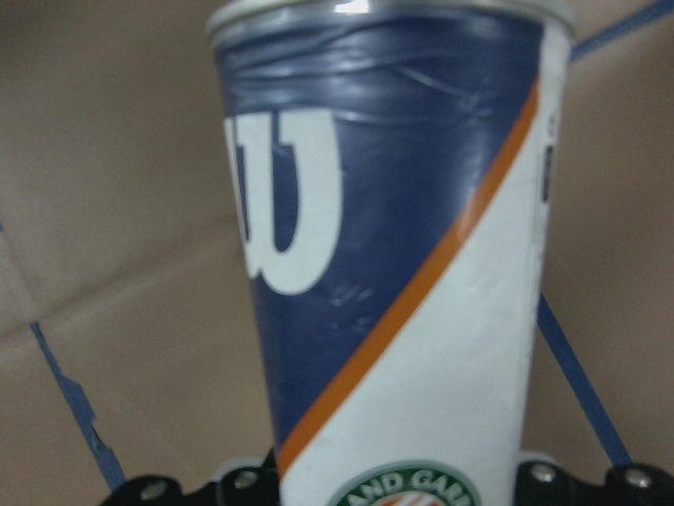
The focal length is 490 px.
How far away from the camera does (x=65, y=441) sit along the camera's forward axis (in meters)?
0.252

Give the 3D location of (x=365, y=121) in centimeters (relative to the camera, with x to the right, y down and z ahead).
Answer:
(0.4, -2.2, 8.5)

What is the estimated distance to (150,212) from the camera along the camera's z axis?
0.259 m

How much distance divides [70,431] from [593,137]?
317 millimetres

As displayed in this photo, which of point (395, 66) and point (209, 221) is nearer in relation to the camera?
point (395, 66)

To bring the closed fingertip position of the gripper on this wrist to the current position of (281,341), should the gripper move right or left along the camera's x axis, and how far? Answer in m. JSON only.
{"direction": "left", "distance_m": 0.024}

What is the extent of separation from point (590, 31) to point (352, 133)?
0.243 meters

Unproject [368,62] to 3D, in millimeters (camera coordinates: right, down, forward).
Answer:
(4, -32, 83)

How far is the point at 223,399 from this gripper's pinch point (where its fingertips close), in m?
0.120

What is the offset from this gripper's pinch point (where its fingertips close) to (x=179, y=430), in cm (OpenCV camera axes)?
(-9.6, 3.4, 9.3)

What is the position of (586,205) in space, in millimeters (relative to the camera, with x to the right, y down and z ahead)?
(129, -24, 259)

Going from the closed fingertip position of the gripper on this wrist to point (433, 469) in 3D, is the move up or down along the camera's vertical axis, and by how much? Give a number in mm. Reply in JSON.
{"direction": "up", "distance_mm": 18}

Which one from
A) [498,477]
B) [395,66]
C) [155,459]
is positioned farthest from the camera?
[155,459]

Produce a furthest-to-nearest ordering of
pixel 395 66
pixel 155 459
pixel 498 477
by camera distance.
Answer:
pixel 155 459
pixel 498 477
pixel 395 66

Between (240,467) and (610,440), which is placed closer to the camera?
(240,467)

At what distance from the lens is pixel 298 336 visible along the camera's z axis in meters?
0.102

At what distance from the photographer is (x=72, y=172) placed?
0.260 metres

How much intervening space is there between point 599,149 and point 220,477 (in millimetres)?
246

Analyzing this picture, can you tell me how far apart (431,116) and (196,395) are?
21.5cm

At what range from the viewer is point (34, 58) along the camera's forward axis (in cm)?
26.4

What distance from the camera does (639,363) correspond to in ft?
0.833

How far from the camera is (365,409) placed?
93mm

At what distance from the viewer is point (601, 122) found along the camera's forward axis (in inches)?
10.29

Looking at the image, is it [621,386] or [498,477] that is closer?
[498,477]

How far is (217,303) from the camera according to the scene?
0.840ft

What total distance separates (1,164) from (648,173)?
1.140 ft

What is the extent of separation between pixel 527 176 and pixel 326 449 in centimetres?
15.0
